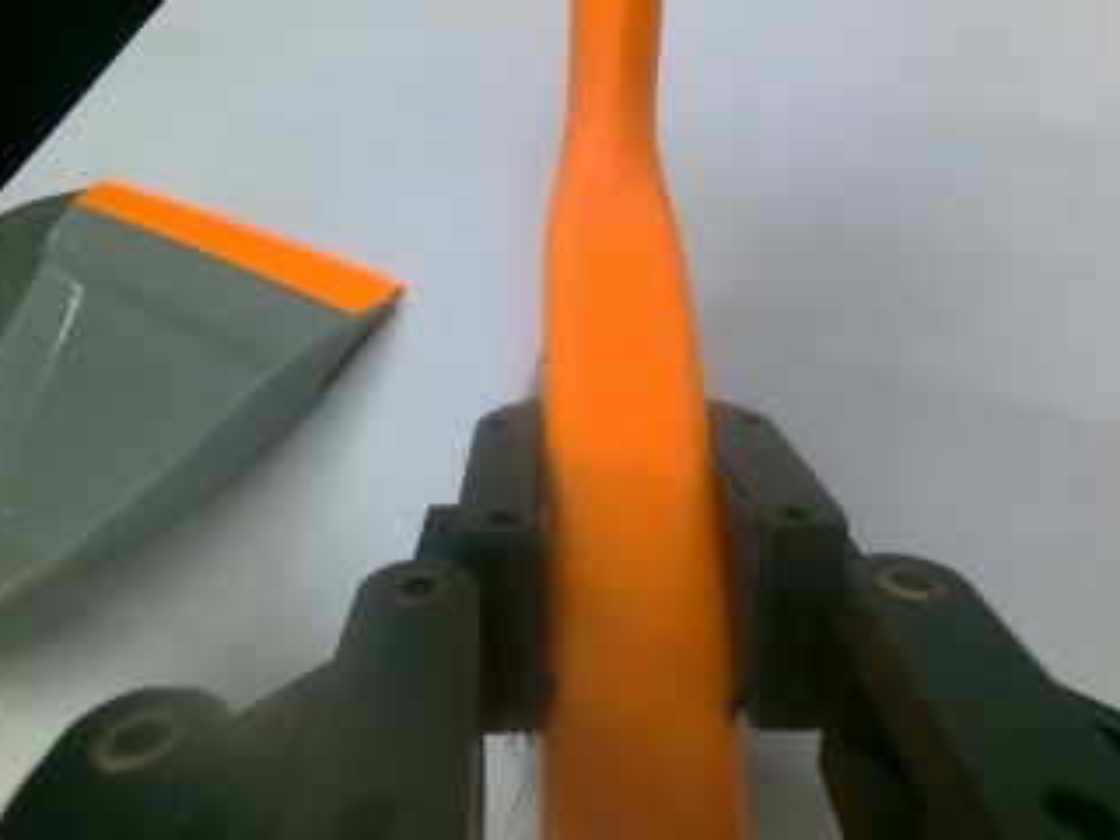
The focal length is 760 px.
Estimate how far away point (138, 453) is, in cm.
22.4
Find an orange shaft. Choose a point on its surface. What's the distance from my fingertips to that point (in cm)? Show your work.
Where the fingertips would meet: pixel (608, 462), depth ≈ 11.2 cm
Orange shaft: pixel (645, 778), depth ≈ 7.5 cm
Ahead = object depth - fingertip depth = 7.5 - 11.2 = -3.7 cm
Right of the fingertips ≈ 0.1 cm
Down from the fingertips ≈ 2.9 cm
Straight-line distance = √(ahead² + right² + down²) = √((-3.7)² + 0.1² + 2.9²) = 4.7 cm
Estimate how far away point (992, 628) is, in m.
0.062
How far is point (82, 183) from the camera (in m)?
0.314
